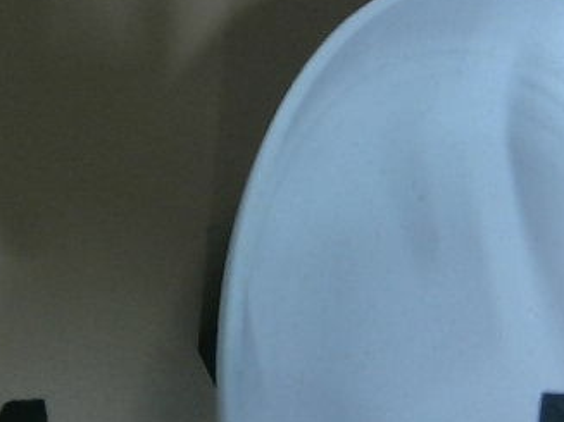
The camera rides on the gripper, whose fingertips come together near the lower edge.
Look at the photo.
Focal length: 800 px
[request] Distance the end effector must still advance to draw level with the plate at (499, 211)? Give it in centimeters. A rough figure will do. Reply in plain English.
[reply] Ignoring sideways offset, the plate is ahead of the fingertips along the approach axis by 6 cm.
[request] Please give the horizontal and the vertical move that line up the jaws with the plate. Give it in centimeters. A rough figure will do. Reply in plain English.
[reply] The alignment correction needed for the plate in the gripper frame is 6 cm to the right and 3 cm up.
